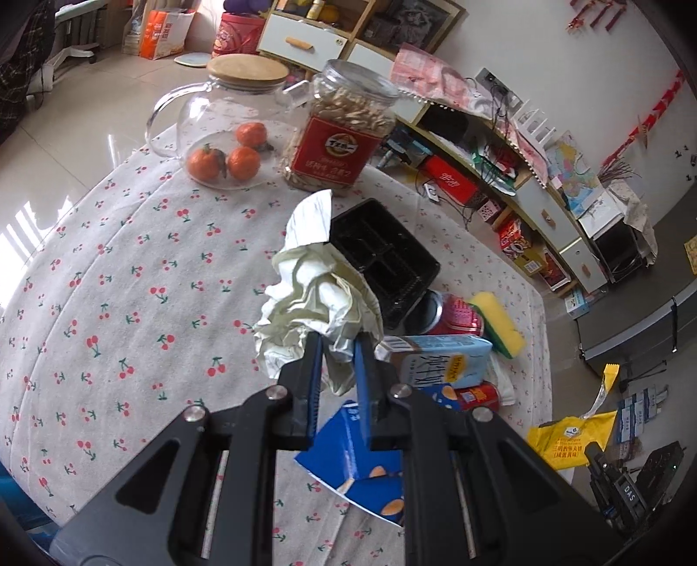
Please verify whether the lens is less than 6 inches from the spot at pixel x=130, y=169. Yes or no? no
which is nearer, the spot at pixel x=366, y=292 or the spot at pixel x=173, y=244 the spot at pixel x=366, y=292
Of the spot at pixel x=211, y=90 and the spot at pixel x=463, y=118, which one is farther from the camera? the spot at pixel x=463, y=118
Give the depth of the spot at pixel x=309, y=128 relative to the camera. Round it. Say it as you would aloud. nine inches
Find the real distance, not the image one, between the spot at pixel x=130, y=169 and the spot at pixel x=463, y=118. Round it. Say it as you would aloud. forty-seven inches
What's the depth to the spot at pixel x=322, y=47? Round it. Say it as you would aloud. thirty inches
